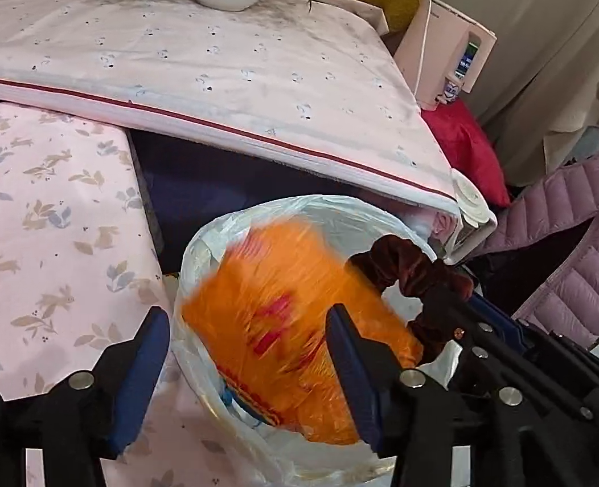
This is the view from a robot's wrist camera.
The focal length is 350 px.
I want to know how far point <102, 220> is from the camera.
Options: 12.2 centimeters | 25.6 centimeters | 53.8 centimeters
25.6 centimeters
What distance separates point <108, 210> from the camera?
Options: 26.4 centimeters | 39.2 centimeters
26.4 centimeters
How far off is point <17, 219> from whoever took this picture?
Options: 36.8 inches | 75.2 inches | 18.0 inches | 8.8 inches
8.8 inches
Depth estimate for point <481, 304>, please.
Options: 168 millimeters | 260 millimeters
168 millimeters
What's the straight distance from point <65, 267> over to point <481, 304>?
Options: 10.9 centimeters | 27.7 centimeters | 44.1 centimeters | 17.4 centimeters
27.7 centimeters
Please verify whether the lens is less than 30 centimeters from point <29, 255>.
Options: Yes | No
Yes
